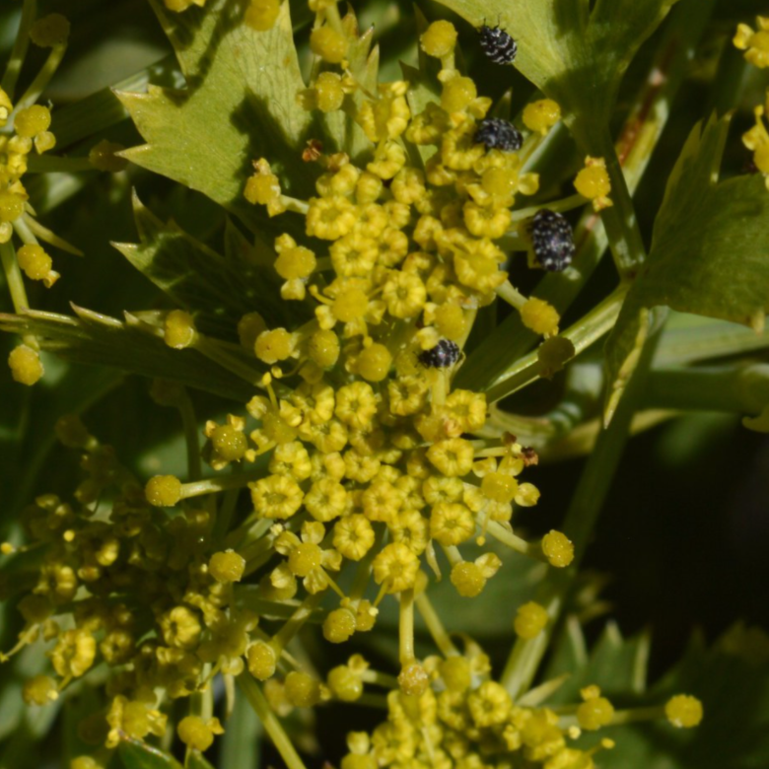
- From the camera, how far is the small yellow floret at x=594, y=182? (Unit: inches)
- 3.1 in.
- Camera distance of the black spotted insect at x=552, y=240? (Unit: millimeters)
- 78 mm.
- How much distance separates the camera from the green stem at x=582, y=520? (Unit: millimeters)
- 96 mm.
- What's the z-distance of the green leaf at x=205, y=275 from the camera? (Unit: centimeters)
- 8.5 cm.
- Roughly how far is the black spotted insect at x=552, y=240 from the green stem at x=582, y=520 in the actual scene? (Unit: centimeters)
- 2.3 cm.
